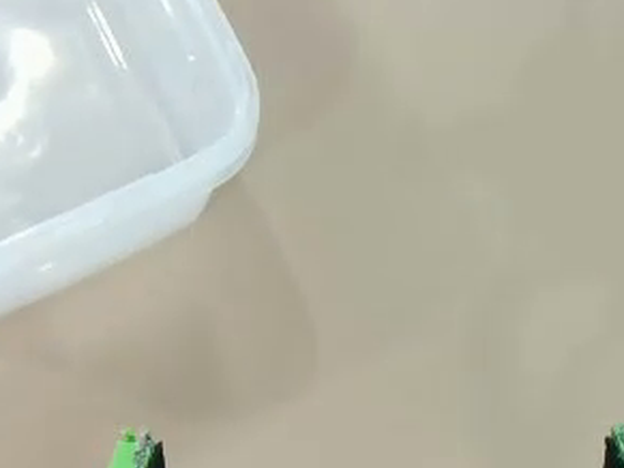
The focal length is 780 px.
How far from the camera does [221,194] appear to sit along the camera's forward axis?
449 millimetres

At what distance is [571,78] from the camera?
1.747 ft

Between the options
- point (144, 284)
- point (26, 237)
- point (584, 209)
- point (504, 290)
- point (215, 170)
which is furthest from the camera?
point (584, 209)

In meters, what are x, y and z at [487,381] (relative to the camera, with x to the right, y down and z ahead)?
(0.101, 0.085, 0.435)

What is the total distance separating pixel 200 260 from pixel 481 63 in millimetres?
240

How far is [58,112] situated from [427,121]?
0.757 feet

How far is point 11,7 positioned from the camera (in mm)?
462

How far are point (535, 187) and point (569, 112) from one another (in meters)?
0.072

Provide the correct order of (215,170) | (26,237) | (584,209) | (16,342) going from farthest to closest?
(584,209), (16,342), (215,170), (26,237)

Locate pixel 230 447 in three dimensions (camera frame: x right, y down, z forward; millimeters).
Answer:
(-44, 111, 397)

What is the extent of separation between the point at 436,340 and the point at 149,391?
164mm

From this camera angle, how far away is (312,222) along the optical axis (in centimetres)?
45.3

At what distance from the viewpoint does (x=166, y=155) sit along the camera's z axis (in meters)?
0.449

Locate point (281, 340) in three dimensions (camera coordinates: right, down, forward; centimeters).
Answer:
(-1.7, 5.8, 42.4)

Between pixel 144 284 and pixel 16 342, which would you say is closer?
pixel 16 342

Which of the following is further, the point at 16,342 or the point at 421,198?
the point at 421,198

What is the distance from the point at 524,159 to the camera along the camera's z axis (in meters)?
0.498

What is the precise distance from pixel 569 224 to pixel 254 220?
8.01 inches

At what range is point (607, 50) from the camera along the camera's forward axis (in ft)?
1.807

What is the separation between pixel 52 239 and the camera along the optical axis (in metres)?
0.304

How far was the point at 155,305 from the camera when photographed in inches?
16.44

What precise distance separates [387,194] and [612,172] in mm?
167

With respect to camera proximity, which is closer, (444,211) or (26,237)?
(26,237)
